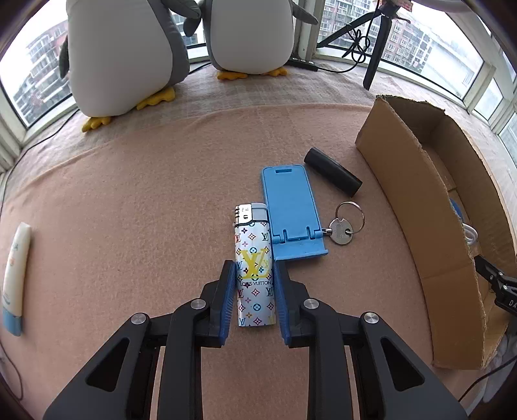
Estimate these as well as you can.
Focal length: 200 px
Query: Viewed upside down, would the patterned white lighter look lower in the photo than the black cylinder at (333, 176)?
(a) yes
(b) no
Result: (b) no
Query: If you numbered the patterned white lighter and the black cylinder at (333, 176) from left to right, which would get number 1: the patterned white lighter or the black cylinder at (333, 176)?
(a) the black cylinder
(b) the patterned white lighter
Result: (b) the patterned white lighter
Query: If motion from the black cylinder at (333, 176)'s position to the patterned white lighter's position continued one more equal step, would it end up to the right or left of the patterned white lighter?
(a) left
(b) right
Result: (a) left
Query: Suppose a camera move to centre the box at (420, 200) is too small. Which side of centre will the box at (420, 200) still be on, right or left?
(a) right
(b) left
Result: (a) right
